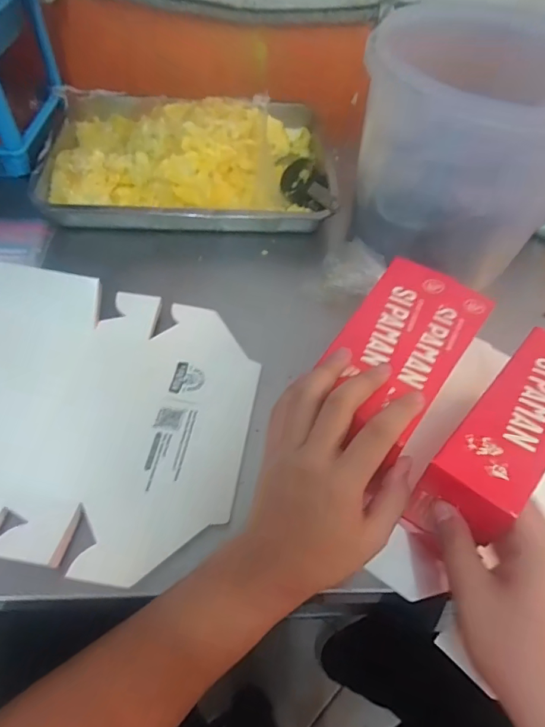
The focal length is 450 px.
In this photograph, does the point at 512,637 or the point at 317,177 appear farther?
the point at 317,177

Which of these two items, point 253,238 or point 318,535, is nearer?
point 318,535

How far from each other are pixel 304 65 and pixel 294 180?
0.671 feet

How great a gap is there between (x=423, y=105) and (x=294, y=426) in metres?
0.354

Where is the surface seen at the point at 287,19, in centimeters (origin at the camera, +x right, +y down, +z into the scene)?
(2.2, -50.6, 65.7)

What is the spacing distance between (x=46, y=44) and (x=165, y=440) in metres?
0.599

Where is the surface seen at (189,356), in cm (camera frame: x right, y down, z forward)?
(-8.6, -0.8, 46.6)

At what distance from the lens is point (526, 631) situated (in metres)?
0.257

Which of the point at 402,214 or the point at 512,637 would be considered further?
the point at 402,214

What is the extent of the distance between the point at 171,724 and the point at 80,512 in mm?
165

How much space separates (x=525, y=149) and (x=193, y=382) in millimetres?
393

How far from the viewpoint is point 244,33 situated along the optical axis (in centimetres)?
67.3

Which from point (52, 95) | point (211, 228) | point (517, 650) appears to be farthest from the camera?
point (52, 95)

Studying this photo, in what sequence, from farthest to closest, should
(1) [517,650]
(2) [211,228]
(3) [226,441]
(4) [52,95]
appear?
(4) [52,95] → (2) [211,228] → (3) [226,441] → (1) [517,650]

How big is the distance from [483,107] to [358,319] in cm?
24.5

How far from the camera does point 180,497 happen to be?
38.3cm

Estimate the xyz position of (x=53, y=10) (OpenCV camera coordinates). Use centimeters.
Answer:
(-29.9, -48.0, 60.8)

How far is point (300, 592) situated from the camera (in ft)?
1.001

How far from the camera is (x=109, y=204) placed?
566mm

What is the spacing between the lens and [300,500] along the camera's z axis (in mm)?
297

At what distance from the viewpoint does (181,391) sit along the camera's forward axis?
0.442 m

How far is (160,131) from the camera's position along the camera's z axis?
0.604 meters

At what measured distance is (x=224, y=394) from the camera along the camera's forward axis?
44.5cm
